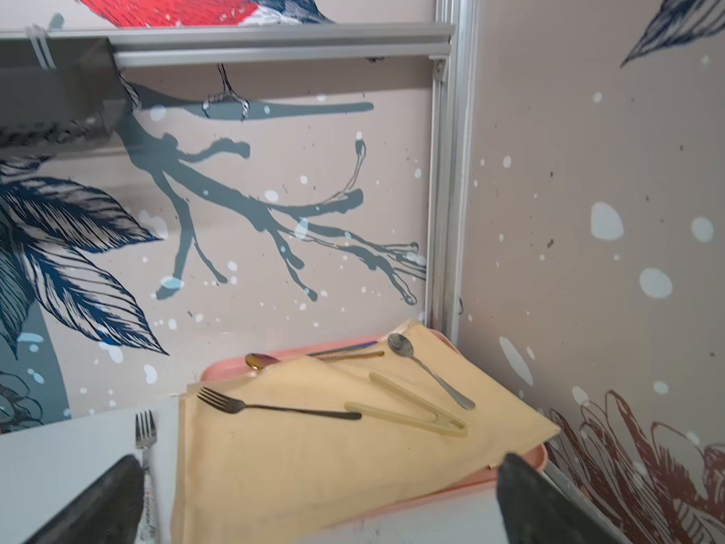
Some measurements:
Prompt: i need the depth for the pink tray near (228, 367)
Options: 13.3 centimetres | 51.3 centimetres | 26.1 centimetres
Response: 51.3 centimetres

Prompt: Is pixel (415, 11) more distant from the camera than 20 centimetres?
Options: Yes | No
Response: Yes

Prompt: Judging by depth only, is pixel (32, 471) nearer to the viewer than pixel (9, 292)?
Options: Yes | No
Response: Yes

